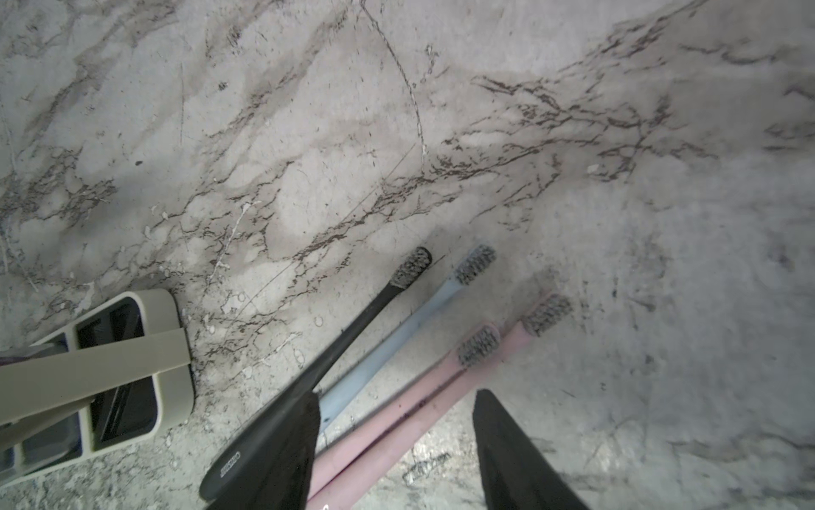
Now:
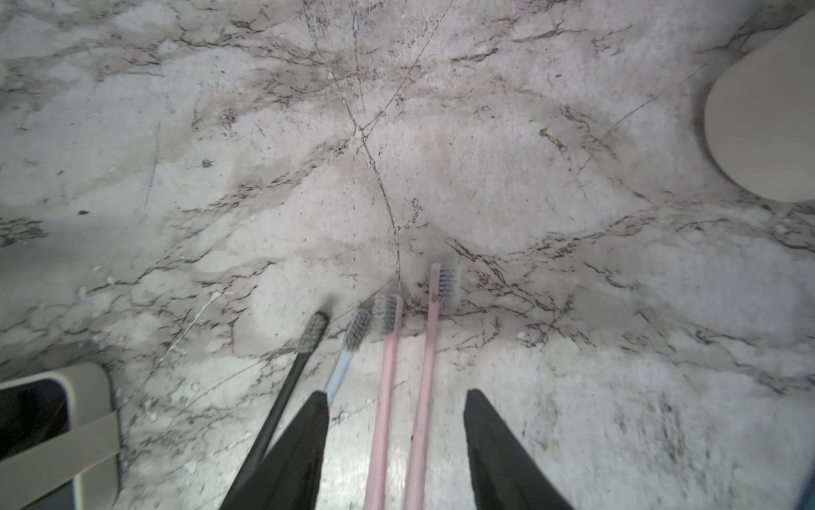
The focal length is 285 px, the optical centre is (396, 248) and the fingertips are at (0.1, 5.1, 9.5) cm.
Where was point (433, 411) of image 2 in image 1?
[484, 284]
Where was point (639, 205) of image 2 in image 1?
out of view
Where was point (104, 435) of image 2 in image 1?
[175, 346]
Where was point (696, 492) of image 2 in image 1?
out of view
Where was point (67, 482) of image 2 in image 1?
[147, 378]
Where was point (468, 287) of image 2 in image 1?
[509, 128]
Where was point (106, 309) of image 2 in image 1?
[165, 241]
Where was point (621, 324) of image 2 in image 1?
[760, 115]
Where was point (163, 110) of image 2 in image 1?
[182, 51]
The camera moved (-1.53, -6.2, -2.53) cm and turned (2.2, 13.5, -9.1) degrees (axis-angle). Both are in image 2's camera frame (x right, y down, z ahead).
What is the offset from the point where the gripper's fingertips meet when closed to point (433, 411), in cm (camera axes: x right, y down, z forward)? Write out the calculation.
In image 1: (484, 284)
Lens distortion: small, but non-square pixels can throw off triangulation
Depth ≈ 16.1 cm
Right of the camera ≈ 2.1 cm
Down from the camera ≈ 8.6 cm
Offset = (right, down, depth) − fingertips = (2.1, 8.6, 16.1) − (0.1, 5.1, 9.5) = (2.0, 3.5, 6.6) cm
Is that point where the fingertips would close? no
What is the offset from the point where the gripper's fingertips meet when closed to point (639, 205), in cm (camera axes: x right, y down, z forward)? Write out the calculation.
In image 1: out of view, so can't triangulate
Depth ≈ 17.2 cm
Right of the camera ≈ 14.7 cm
Down from the camera ≈ -2.4 cm
Offset = (right, down, depth) − fingertips = (14.7, -2.4, 17.2) − (0.1, 5.1, 9.5) = (14.6, -7.5, 7.7) cm
Is that point where the fingertips would close? no
